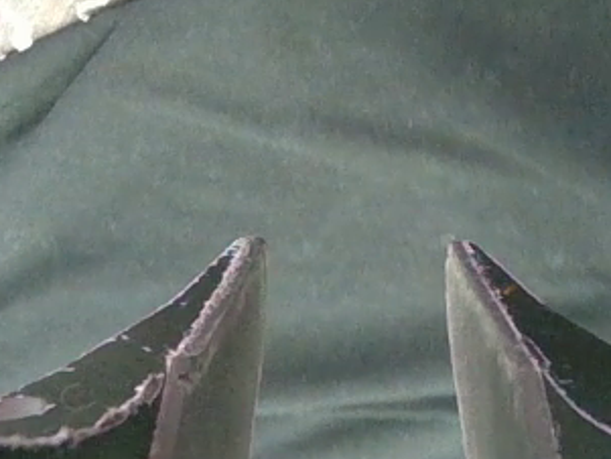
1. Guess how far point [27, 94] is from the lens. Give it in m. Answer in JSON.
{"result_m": 0.241}
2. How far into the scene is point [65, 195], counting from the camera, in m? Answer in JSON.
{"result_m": 0.260}
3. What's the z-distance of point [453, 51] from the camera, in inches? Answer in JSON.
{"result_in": 7.2}
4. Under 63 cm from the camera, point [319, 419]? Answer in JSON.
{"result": true}
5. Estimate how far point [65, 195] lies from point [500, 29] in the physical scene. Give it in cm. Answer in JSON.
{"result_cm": 15.2}
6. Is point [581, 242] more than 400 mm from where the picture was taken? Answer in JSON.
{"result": false}
